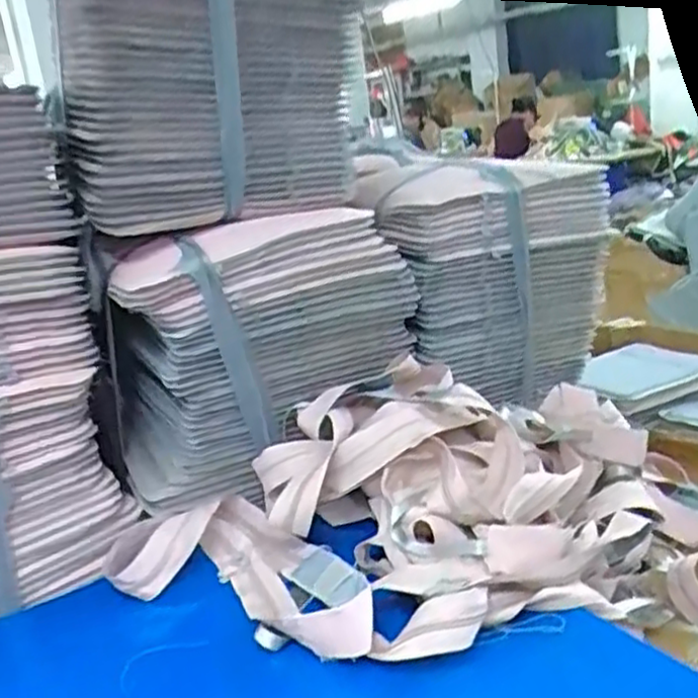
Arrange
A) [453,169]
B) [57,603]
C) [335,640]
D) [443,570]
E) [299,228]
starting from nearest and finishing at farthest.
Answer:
[335,640], [443,570], [57,603], [299,228], [453,169]

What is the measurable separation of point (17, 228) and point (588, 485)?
0.628 metres

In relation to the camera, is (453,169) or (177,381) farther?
(453,169)

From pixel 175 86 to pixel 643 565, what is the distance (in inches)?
28.34

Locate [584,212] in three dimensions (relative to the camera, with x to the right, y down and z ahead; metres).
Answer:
(0.306, -0.177, 0.946)

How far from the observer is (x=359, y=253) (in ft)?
2.633

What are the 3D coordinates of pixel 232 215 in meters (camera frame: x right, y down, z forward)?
(-0.121, -0.137, 0.751)

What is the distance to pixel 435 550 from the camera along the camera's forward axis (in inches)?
24.44

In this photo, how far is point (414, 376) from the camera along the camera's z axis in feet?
2.673

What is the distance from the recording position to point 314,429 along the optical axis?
0.773 meters

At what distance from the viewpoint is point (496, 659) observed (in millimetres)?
560

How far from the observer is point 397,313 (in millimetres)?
843

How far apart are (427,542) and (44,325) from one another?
1.317 feet

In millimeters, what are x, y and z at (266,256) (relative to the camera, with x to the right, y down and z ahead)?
(-83, -94, 736)

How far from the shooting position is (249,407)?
0.749 meters

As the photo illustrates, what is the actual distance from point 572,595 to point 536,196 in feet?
1.635

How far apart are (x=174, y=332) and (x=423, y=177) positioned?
413 mm

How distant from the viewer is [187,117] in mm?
718

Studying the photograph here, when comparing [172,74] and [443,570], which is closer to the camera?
[443,570]

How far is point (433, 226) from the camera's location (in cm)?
84.4

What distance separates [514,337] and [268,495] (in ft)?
1.281

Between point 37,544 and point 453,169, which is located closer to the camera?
point 37,544

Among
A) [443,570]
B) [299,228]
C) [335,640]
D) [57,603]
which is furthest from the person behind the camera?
[299,228]
